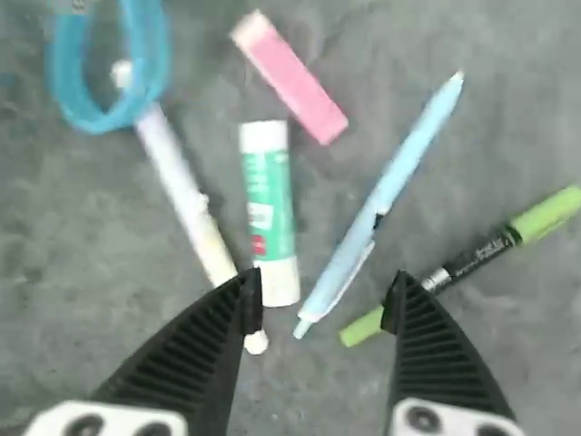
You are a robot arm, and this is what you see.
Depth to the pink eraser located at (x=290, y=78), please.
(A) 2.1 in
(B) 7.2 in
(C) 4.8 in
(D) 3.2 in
B
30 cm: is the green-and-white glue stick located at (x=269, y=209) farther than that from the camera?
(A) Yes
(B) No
B
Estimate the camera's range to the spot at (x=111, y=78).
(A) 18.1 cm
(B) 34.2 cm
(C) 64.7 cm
A
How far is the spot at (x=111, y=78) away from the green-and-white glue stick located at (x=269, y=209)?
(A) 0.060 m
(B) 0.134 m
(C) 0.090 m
C
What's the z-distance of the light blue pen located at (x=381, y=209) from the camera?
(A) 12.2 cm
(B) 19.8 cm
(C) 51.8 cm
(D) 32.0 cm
B
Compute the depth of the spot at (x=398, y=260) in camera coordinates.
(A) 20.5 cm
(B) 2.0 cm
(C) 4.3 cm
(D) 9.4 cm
A
